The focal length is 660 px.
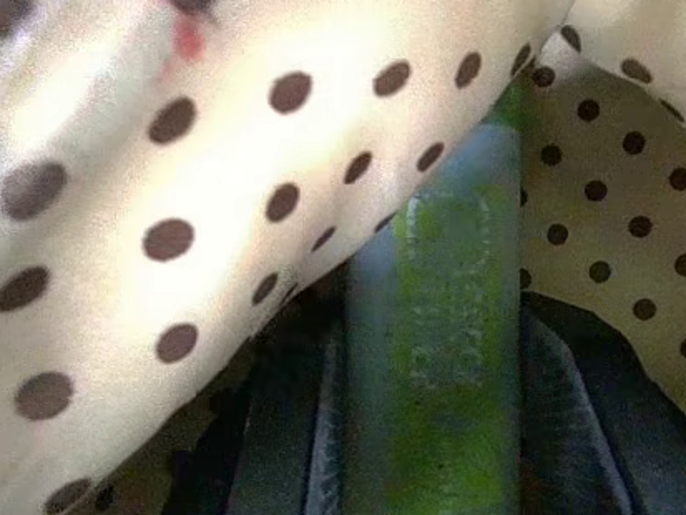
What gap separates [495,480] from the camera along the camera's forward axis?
8.6cm

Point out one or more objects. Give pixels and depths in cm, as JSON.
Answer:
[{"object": "green marker", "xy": [436, 431], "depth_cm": 8.5}]

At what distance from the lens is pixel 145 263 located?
0.06 metres

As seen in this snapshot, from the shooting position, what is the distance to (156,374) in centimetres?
6.3

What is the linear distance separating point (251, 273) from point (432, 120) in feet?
0.08

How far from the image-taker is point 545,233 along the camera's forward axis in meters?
0.10

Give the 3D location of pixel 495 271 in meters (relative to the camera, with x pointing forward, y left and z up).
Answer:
(0.084, -0.020, -0.002)

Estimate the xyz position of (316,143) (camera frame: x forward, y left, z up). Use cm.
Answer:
(6.1, 0.2, 1.1)

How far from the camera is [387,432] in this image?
8.5 cm

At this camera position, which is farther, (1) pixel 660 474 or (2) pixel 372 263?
(2) pixel 372 263

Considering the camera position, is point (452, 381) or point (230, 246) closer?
point (230, 246)

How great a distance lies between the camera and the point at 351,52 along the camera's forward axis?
59mm

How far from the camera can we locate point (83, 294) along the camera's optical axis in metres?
0.06

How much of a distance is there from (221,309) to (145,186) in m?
0.01

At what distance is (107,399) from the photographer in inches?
2.42

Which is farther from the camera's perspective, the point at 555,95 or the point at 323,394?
the point at 555,95

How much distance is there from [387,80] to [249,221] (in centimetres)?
1.9

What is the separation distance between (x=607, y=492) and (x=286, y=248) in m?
0.04
